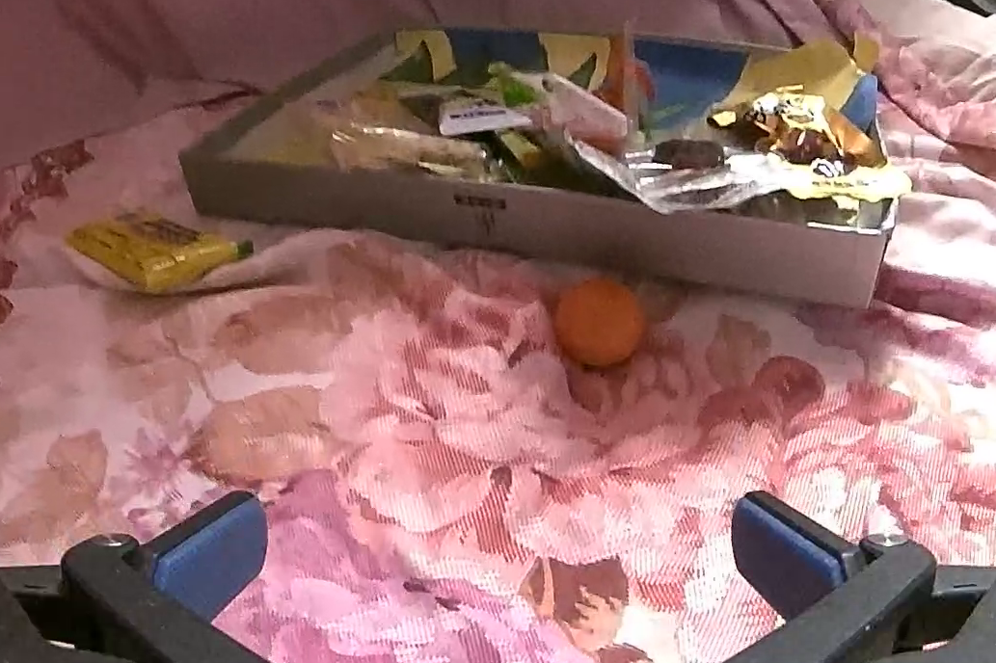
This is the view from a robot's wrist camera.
Going straight to the yellow packet near 145,249 from the round orange snack, does the wrist move toward the image's left or right side?
Left
Which side edge of the image is the round orange snack not nearer to than the yellow packet near 145,249, right or left?
Left
